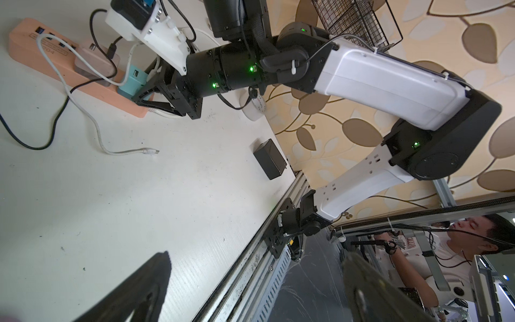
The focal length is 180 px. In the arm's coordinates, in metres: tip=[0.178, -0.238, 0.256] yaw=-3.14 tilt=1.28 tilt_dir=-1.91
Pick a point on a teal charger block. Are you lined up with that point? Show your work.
Teal charger block: at (136, 79)
Where the gripper would land if lowered straight down: (112, 288)
Offset right in the image ≈ -0.093 m (measured in the arm's xy plane; from this camera angle, the point appears right of the landing spot)
Offset up in the image ≈ 0.247 m
Image right, in the arm's axes = (cos(yaw), sin(yaw)) = (cos(-3.14), sin(-3.14)) = (-1.000, -0.002)
Image up, in the arm's axes = (-sin(yaw), cos(yaw)) = (0.002, -1.000)
Move = offset right × image right + offset up × image up = -0.093 × (-1.000, -0.002) + 0.247 × (0.002, -1.000) = (0.093, -0.247) m
New position = tip + move = (0.178, -0.238) + (0.093, -0.247) = (0.271, -0.485) m
Length of the move = √(0.093² + (-0.247)²) = 0.264 m
Lined up (within 0.02 m)? 0.264 ≥ 0.02, so no
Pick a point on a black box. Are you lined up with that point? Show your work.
Black box: at (269, 157)
Where the gripper would land if lowered straight down: (112, 288)
Offset right in the image ≈ 0.260 m
Offset up in the image ≈ 0.319 m
Image right, in the arm's axes = (cos(yaw), sin(yaw)) = (cos(-3.14), sin(-3.14)) = (-1.000, -0.002)
Image up, in the arm's axes = (-sin(yaw), cos(yaw)) = (0.002, -1.000)
Move = offset right × image right + offset up × image up = 0.260 × (-1.000, -0.002) + 0.319 × (0.002, -1.000) = (-0.259, -0.320) m
New position = tip + move = (0.178, -0.238) + (-0.259, -0.320) = (-0.081, -0.558) m
Length of the move = √((-0.259)² + (-0.320)²) = 0.412 m
Lined up (within 0.02 m)? 0.412 ≥ 0.02, so no
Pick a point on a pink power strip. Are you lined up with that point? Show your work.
Pink power strip: at (59, 55)
Where the gripper would land if lowered straight down: (112, 288)
Offset right in the image ≈ -0.176 m
Offset up in the image ≈ 0.238 m
Image right, in the arm's axes = (cos(yaw), sin(yaw)) = (cos(-3.14), sin(-3.14)) = (-1.000, -0.002)
Image up, in the arm's axes = (-sin(yaw), cos(yaw)) = (0.002, -1.000)
Move = offset right × image right + offset up × image up = -0.176 × (-1.000, -0.002) + 0.238 × (0.002, -1.000) = (0.176, -0.238) m
New position = tip + move = (0.178, -0.238) + (0.176, -0.238) = (0.354, -0.476) m
Length of the move = √(0.176² + (-0.238)²) = 0.296 m
Lined up (within 0.02 m)? 0.296 ≥ 0.02, so no
